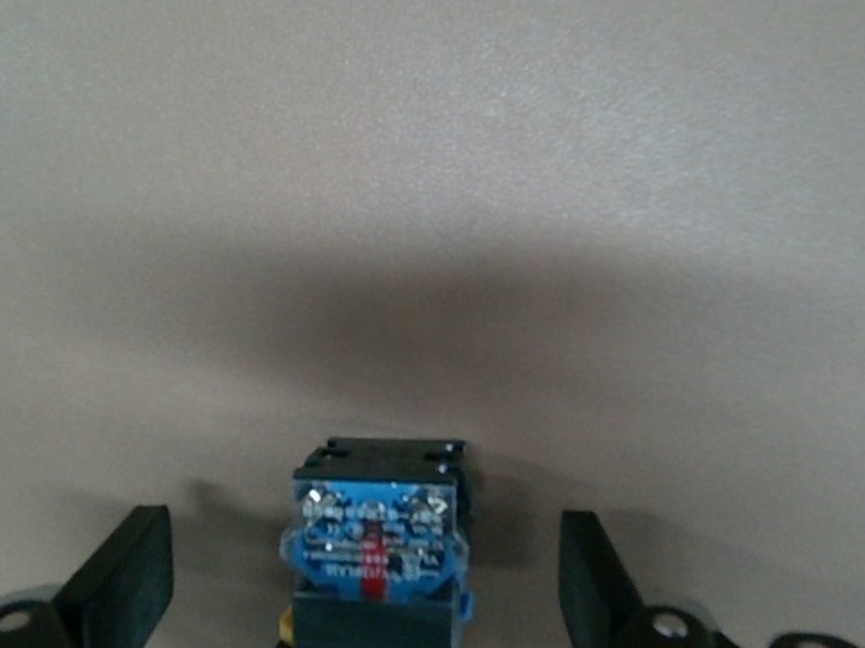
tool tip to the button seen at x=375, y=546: 0.04 metres
